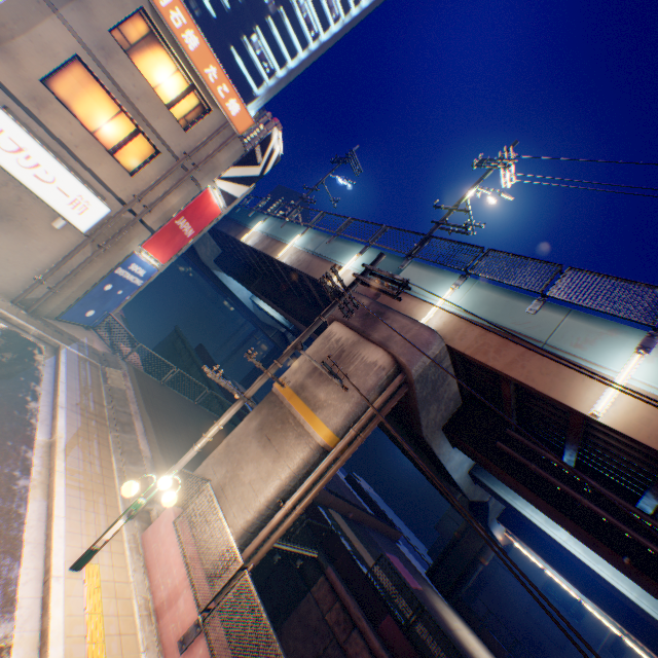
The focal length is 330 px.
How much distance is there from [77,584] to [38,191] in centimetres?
1301

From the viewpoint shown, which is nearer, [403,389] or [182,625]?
[182,625]

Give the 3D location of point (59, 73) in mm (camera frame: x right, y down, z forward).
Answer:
(-9728, -9210, 11859)

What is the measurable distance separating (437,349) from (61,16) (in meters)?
16.5

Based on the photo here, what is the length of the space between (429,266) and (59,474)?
1253 cm

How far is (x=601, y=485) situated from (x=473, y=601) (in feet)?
129

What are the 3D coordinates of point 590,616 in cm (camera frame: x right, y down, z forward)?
(2562, 2814, 3222)

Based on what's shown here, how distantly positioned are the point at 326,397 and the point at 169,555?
17.5 feet

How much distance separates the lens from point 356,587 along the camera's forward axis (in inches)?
579

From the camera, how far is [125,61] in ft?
40.4

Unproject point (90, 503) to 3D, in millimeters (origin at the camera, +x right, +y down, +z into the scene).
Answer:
(-5725, 4192, 7914)

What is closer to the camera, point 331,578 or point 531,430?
point 531,430

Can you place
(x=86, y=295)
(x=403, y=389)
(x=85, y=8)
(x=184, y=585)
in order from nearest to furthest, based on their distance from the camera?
(x=184, y=585), (x=403, y=389), (x=85, y=8), (x=86, y=295)

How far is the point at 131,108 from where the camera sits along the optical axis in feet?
42.3

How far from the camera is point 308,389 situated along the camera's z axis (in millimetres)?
10484

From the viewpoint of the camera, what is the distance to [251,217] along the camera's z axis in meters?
23.5

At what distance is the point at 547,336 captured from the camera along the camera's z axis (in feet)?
28.5

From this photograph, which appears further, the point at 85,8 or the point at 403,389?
the point at 85,8

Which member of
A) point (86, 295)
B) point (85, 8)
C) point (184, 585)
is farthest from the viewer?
point (86, 295)

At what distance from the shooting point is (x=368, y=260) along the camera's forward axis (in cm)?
1420

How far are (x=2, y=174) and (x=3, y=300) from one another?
4540mm

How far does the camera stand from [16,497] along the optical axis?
686 cm

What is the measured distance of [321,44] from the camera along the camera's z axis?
138 feet
